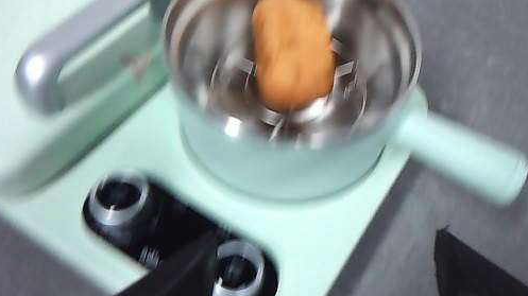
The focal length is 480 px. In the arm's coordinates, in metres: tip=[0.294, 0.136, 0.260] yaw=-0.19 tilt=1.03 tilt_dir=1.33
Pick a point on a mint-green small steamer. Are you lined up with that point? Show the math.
Mint-green small steamer: at (295, 161)
Where the gripper would land if lowered vertically: below the image
Offset right in the image ≈ -0.008 m
Offset up in the image ≈ 0.100 m
Image right, in the arm's axes = (cos(yaw), sin(yaw)) = (cos(-0.19), sin(-0.19)) = (0.982, -0.189)
Image up, in the arm's axes = (-sin(yaw), cos(yaw)) = (0.189, 0.982)
Move = offset right * image right + offset up * image up = -0.008 * (0.982, -0.189) + 0.100 * (0.189, 0.982) = (0.011, 0.100) m
New position = tip + move = (0.294, 0.136) + (0.011, 0.100) = (0.305, 0.236) m
Length of the move = sqrt(0.011^2 + 0.100^2) = 0.101 m
Lined up (within 0.02 m)? 0.101 >= 0.02, so no
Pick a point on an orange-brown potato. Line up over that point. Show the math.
Orange-brown potato: at (291, 51)
Where the gripper would land if lowered vertically: below the image
Offset right in the image ≈ -0.014 m
Offset up in the image ≈ 0.163 m
Image right, in the arm's axes = (cos(yaw), sin(yaw)) = (cos(-0.19), sin(-0.19)) = (0.982, -0.189)
Image up, in the arm's axes = (-sin(yaw), cos(yaw)) = (0.189, 0.982)
Move = offset right * image right + offset up * image up = -0.014 * (0.982, -0.189) + 0.163 * (0.189, 0.982) = (0.017, 0.163) m
New position = tip + move = (0.294, 0.136) + (0.017, 0.163) = (0.311, 0.299) m
Length of the move = sqrt(0.017^2 + 0.163^2) = 0.164 m
Lined up already (within 0.02 m)? 0.164 >= 0.02, so no
